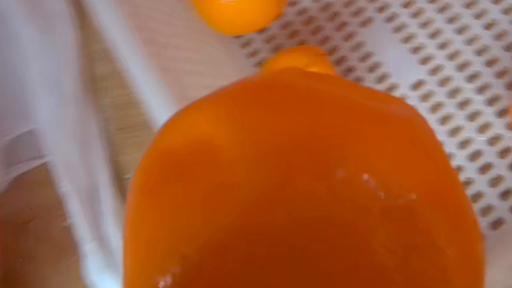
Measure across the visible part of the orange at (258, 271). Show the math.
Physical size ~ 5.9 cm
Endpoints: (124, 265), (483, 281)
Apparent size = sqrt((483 - 124)**2 + (281 - 265)**2) = 359 px
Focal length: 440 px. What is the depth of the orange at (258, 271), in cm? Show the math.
Distance = focal length * physical size / apparent size = 440 * 5.9 / 359 = 7.2 cm
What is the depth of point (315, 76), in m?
0.080
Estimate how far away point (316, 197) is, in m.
0.067
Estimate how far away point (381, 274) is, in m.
0.066
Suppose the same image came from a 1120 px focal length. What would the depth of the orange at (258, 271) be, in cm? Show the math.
Distance = focal length * physical size / apparent size = 1120 * 5.9 / 359 = 18.4 cm
